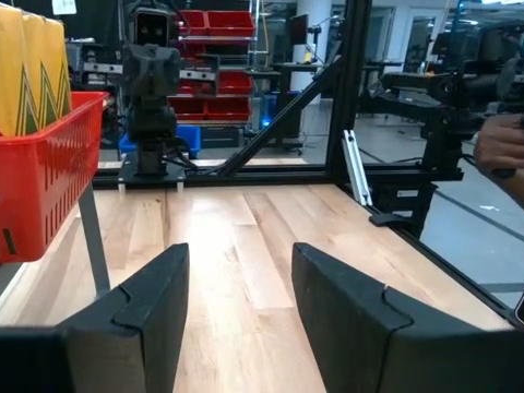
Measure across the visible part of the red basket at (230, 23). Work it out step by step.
Physical size: about 51.0 cm
Opposite edges: (207, 24), (253, 24)
Size in pixels = 253 - 207 = 46 px
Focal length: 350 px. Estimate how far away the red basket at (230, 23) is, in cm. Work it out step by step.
Depth = focal length * physical size / size in pixels = 350 * 51.0 / 46 = 388.0 cm
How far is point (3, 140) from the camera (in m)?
0.121
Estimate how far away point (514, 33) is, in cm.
55.5
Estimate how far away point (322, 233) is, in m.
0.510
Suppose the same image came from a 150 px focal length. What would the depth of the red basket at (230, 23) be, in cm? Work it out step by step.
Depth = focal length * physical size / size in pixels = 150 * 51.0 / 46 = 166.3 cm
